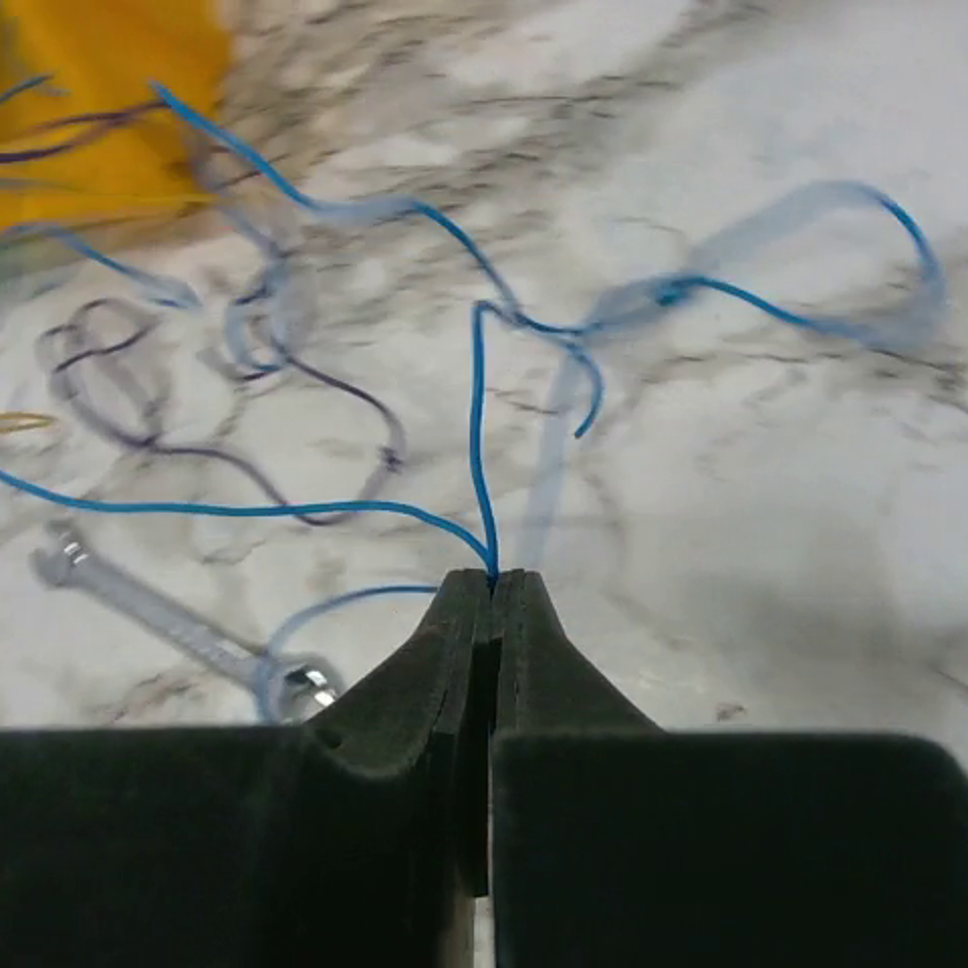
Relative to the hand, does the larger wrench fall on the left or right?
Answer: Left
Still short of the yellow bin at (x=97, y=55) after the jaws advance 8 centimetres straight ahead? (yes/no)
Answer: Yes
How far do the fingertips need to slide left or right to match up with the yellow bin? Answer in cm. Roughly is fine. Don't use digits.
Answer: Left: eleven centimetres
